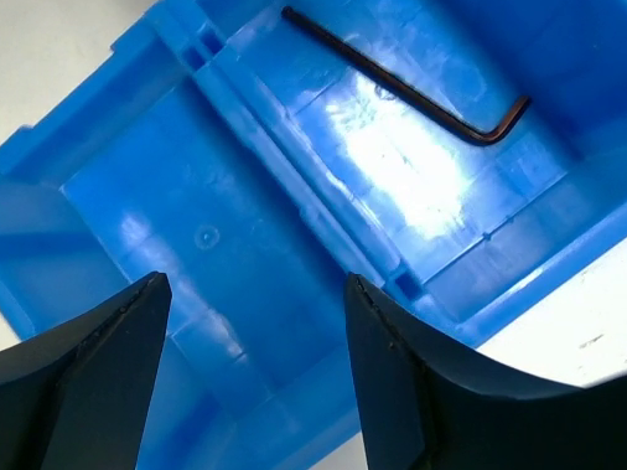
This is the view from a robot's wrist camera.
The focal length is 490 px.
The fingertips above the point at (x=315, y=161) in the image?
No.
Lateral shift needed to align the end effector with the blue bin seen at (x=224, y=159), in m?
Maybe 0.029 m left.
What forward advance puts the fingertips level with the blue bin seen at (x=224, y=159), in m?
0.159 m in the pointing direction.
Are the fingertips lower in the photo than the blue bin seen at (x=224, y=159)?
Yes.
